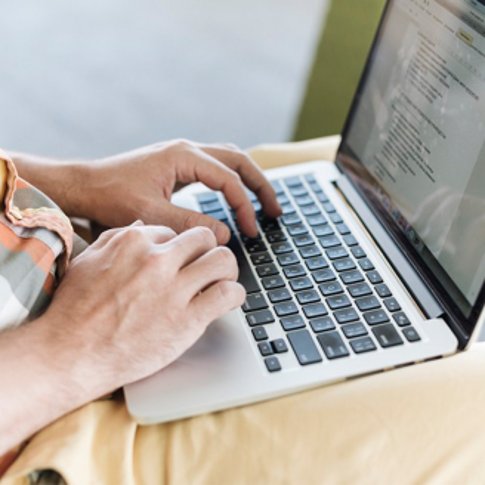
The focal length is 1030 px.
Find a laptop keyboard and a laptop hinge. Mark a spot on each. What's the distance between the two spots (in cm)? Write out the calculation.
Laptop keyboard: at (309, 281), depth ≈ 90.5 cm
Laptop hinge: at (392, 252), depth ≈ 93.5 cm
Offset across the image ≈ 8.3 cm
Depth offset = 93.5 − 90.5 = 3.0 cm
Straight-line distance = √(offset across the image² + depth offset²) = √(8.3² + 3.0²) = 8.8 cm
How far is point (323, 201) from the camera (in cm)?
101.1
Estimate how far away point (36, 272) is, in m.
0.82
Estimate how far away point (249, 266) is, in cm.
93.4
